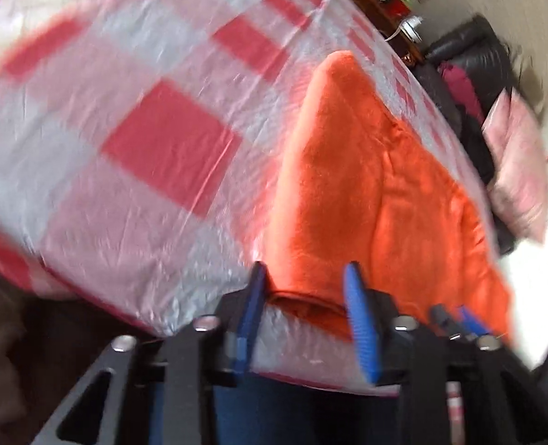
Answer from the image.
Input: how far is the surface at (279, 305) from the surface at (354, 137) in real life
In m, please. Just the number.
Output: 0.129
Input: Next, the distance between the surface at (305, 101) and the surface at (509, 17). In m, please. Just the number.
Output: 1.712
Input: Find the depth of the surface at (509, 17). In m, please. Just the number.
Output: 0.804
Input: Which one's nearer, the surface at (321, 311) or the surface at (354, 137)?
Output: surface at (321, 311)
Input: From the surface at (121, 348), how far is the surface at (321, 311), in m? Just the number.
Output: 0.096
